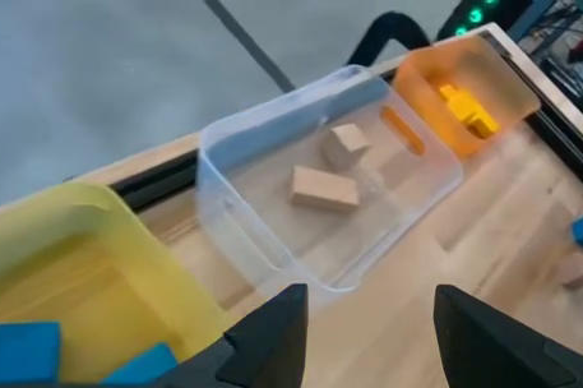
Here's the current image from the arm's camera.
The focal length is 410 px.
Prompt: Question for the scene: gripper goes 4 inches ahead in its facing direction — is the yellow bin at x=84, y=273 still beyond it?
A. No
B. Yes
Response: B

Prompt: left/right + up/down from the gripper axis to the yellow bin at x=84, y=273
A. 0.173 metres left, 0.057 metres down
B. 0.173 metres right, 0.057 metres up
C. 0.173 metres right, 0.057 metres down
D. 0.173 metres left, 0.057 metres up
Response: A

